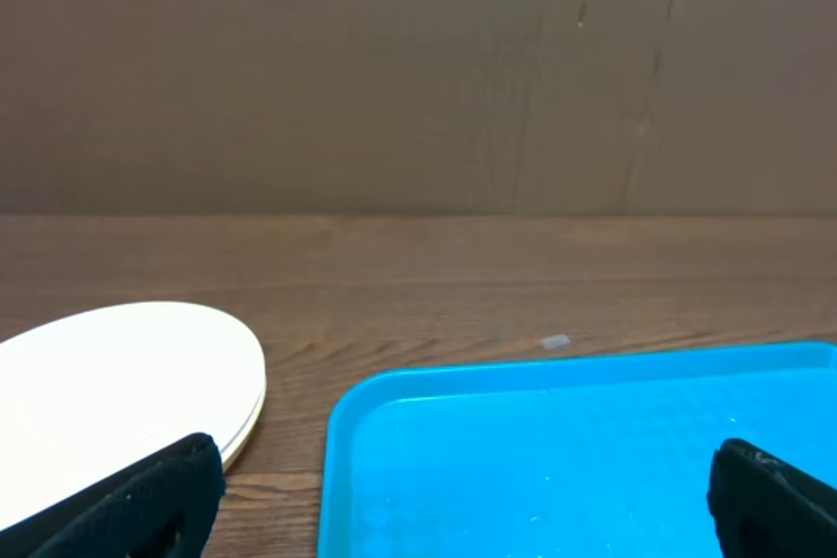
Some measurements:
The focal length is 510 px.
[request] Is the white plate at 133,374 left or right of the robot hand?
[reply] left
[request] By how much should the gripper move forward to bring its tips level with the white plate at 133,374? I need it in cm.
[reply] 21.0
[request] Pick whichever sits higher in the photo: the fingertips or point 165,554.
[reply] the fingertips
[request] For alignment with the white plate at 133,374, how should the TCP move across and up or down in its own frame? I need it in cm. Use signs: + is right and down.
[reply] [-22.9, 13.6]
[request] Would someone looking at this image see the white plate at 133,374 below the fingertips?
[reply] no
